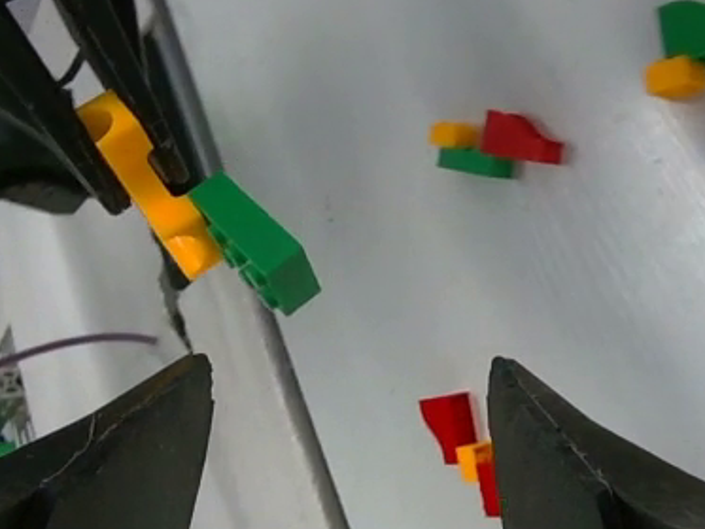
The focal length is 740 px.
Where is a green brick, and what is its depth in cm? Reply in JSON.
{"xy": [259, 248], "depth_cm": 14.6}
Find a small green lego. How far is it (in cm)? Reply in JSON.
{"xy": [696, 29], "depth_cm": 24.9}
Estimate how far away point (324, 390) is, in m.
0.439
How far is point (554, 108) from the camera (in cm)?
31.1
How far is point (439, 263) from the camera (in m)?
0.364
